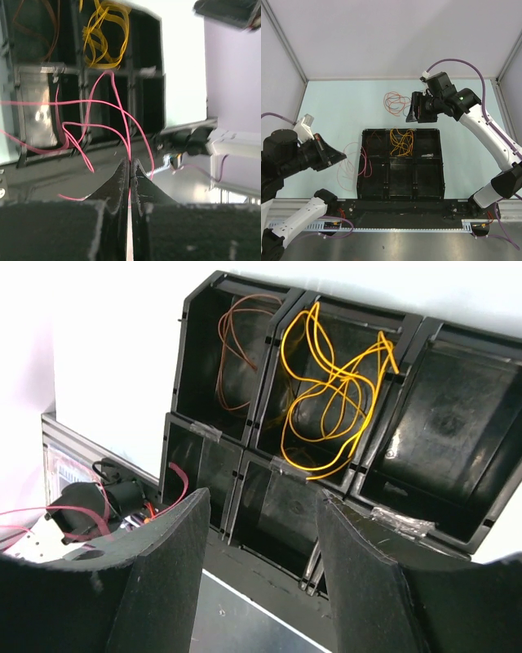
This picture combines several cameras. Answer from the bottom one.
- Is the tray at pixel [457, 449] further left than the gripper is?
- No.
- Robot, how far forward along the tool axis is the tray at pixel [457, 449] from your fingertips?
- About 13.6 centimetres.
